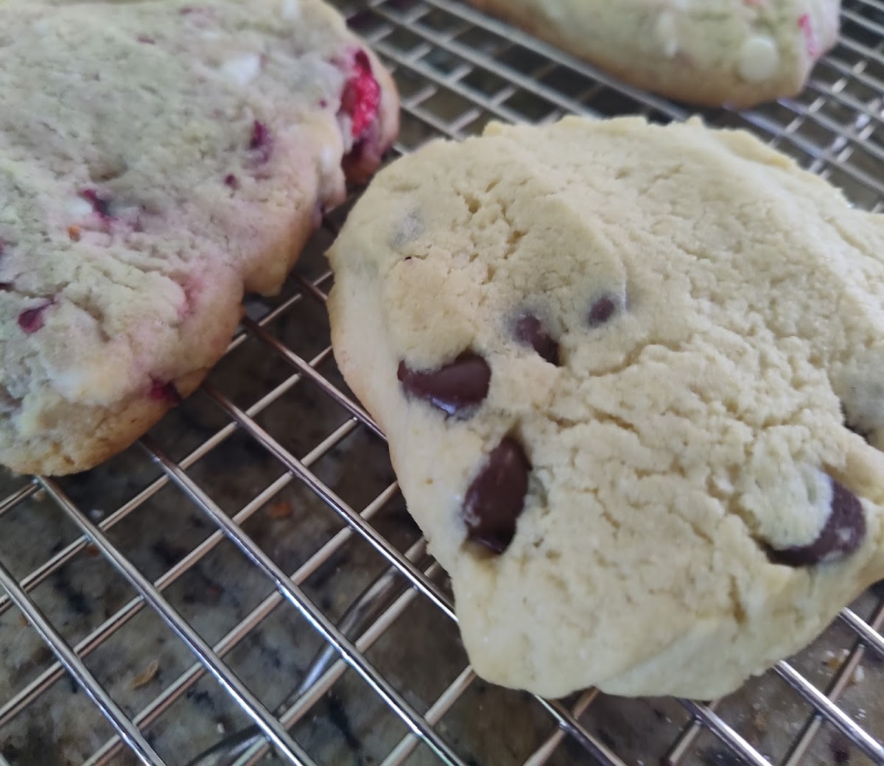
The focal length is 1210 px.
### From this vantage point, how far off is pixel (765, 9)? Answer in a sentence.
Seen from the camera, pixel (765, 9) lies at a depth of 205 mm.

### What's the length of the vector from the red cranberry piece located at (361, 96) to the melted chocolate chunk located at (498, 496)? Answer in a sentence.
The straight-line distance between the red cranberry piece located at (361, 96) and the melted chocolate chunk located at (498, 496) is 75 mm.

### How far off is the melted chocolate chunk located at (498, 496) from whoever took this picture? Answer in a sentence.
In this image, the depth of the melted chocolate chunk located at (498, 496) is roughly 138 mm.

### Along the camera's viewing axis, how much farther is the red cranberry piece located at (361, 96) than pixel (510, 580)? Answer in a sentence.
Compared with pixel (510, 580), the red cranberry piece located at (361, 96) is farther from the lens by 47 mm.

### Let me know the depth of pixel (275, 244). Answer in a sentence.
From the viewpoint of this photo, pixel (275, 244) is 167 mm away.

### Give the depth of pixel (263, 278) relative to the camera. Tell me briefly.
Measured from the camera, pixel (263, 278) is 167 mm away.

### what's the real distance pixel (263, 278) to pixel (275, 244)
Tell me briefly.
Straight-line distance, pixel (263, 278) to pixel (275, 244): 5 mm.

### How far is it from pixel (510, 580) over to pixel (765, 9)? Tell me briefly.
The 3D distance between pixel (510, 580) and pixel (765, 9) comes to 119 mm.

